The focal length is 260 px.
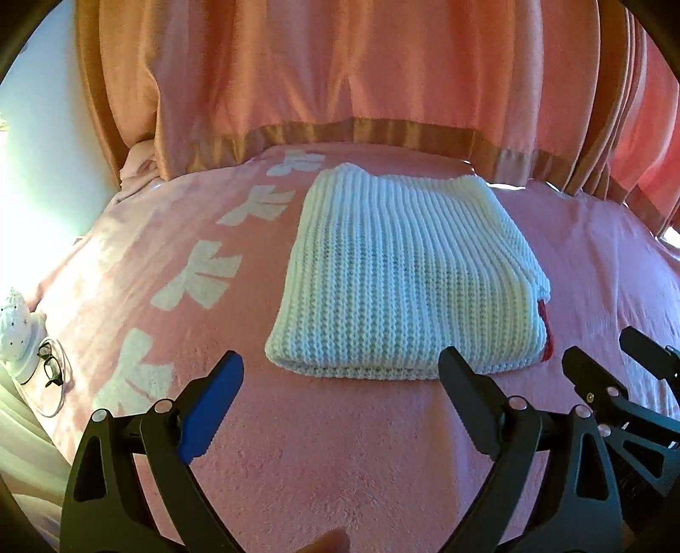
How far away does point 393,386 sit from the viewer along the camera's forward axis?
0.184 meters

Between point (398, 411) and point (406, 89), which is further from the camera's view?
point (406, 89)

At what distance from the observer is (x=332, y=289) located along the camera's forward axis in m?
0.177

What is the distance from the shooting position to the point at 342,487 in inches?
5.31

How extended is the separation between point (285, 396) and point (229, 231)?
238 mm

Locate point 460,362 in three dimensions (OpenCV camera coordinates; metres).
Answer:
(0.049, 0.035, 0.093)

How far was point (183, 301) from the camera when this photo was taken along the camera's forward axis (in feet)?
0.832

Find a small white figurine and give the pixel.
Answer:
(17, 332)

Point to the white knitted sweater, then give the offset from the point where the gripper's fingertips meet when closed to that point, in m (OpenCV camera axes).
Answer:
(404, 281), offset (0.047, -0.031, 0.049)

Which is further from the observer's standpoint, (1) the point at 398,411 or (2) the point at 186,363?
(2) the point at 186,363

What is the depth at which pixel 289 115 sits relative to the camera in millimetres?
407

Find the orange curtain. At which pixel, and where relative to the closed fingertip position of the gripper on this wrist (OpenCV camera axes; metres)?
(340,77), offset (0.005, -0.374, 0.225)

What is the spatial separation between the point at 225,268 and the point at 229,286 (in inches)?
1.22

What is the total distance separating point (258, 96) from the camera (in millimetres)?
365

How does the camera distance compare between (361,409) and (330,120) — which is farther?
(330,120)

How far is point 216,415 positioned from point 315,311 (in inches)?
4.00

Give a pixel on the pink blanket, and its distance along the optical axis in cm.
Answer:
[340, 460], 15.0 cm

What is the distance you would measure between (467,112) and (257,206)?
1.333ft

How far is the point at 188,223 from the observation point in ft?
1.166

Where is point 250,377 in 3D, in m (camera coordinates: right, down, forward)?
(-0.072, 0.083, 0.196)

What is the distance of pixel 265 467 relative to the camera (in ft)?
0.476
